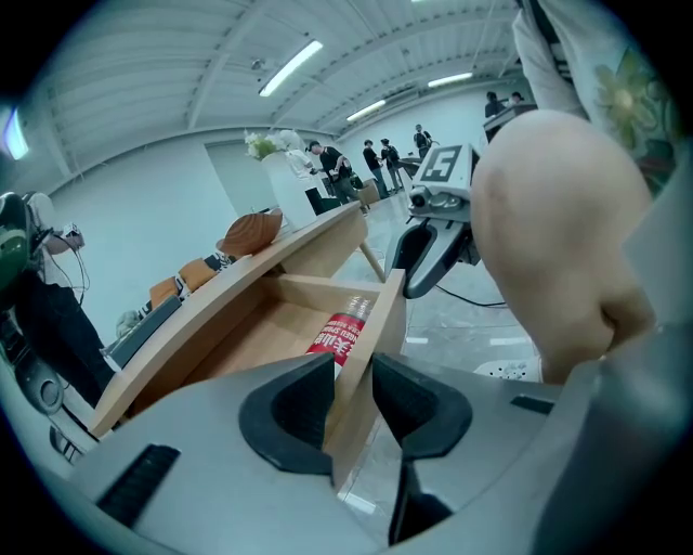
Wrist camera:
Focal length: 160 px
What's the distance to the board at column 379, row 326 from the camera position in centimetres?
11.8 cm
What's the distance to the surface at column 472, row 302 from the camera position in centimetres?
52.3 cm
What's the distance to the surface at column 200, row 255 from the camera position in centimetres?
184.9 cm
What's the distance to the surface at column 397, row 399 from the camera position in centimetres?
7.1 cm
